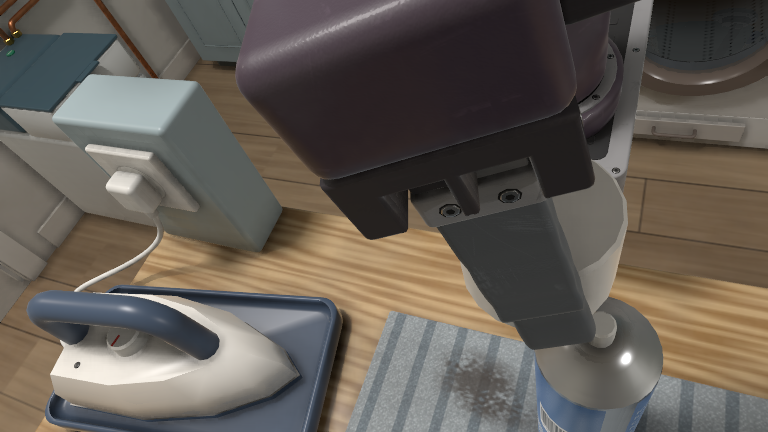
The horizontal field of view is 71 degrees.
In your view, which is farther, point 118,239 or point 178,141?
point 118,239

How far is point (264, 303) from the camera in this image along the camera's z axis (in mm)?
546

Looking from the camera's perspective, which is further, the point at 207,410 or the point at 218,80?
the point at 218,80

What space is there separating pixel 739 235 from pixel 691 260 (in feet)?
0.450

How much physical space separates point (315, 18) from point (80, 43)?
1.741m

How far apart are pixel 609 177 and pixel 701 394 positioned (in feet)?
1.013

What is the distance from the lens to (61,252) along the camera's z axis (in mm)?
1886

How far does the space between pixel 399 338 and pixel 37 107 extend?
132.4cm

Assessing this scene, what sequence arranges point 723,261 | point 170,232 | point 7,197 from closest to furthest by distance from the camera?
point 170,232, point 723,261, point 7,197

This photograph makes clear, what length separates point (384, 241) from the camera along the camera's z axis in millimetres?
574

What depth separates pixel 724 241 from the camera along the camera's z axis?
4.372ft

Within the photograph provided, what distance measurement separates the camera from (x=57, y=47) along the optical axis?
5.068 ft

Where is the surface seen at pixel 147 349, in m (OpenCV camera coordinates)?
(-0.210, 0.118, 0.478)

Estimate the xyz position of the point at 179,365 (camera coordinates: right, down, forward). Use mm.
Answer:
(-175, 128, 461)

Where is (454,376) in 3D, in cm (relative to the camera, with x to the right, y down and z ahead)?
(6.1, 13.8, 46.4)

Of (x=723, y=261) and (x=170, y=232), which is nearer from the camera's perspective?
(x=170, y=232)

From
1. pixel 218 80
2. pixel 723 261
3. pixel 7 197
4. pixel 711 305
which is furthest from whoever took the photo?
pixel 218 80

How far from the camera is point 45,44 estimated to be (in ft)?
5.157

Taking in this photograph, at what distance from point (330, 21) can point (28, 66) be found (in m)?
1.808

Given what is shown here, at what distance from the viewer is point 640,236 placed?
139.4 cm

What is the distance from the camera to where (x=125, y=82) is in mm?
503

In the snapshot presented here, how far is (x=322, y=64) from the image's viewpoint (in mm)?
75

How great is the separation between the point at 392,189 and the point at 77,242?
209.8cm
